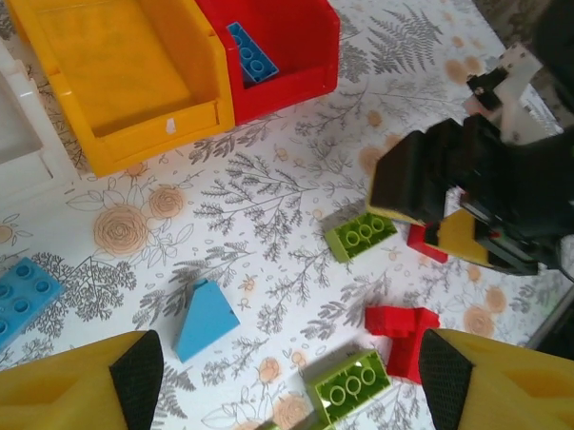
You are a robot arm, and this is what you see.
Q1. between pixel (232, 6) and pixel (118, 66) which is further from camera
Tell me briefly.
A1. Pixel (232, 6) is further away.

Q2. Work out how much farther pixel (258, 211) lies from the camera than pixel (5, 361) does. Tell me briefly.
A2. Just about 0.096 meters.

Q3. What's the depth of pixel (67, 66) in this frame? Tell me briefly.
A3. Around 0.308 meters.

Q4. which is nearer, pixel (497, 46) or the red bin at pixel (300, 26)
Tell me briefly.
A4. The red bin at pixel (300, 26) is closer to the camera.

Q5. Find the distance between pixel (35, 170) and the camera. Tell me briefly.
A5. I'd say 0.244 meters.

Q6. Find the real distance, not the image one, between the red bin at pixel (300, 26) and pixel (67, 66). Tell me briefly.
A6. Around 0.216 meters, point to point.

